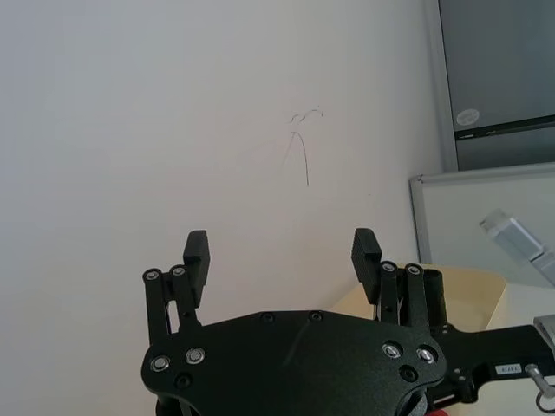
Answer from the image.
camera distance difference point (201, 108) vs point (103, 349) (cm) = 9.4
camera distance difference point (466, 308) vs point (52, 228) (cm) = 28.7
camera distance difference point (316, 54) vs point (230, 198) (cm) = 14.9
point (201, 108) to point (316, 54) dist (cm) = 31.8
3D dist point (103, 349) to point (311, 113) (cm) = 54.0
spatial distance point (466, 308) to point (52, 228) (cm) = 71.2
